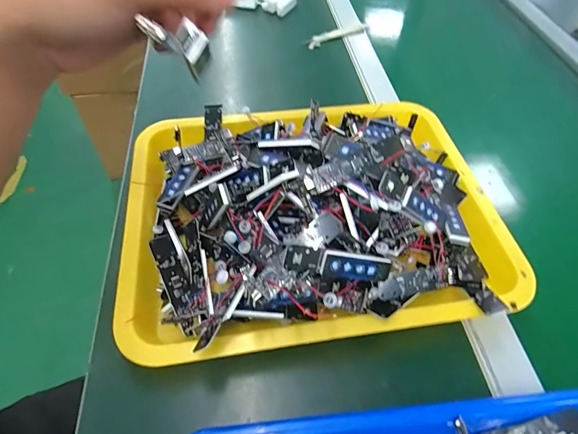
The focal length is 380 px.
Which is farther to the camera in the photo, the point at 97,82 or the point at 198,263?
the point at 97,82

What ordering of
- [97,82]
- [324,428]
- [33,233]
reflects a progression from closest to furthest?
[324,428] < [97,82] < [33,233]

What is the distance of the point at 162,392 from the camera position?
28.3cm

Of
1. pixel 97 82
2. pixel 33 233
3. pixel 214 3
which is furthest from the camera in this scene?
pixel 33 233

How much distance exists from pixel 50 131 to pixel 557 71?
154.1 cm

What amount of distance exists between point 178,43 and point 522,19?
713 millimetres

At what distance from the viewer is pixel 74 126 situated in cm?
143.4

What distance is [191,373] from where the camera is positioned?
29.3 cm

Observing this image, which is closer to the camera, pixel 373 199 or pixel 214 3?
pixel 214 3

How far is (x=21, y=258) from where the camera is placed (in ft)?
4.09

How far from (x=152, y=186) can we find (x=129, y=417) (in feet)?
0.62

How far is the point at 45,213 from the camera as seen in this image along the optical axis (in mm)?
1352

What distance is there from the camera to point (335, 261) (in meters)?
0.26

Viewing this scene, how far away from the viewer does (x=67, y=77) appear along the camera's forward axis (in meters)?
1.05

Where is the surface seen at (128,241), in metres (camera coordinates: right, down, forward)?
(-0.136, 0.021, 0.320)

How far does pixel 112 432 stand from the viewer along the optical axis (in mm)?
266

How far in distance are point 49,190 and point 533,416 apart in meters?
1.70

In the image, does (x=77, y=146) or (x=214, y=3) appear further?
(x=77, y=146)

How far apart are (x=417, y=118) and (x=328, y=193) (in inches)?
7.73

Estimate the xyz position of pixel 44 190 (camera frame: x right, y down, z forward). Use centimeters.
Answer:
(-96.3, -10.3, 149.4)

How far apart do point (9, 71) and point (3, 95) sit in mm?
17

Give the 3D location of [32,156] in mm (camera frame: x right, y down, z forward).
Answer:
(-974, -230, 1440)

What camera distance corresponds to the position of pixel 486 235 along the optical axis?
33.9 cm
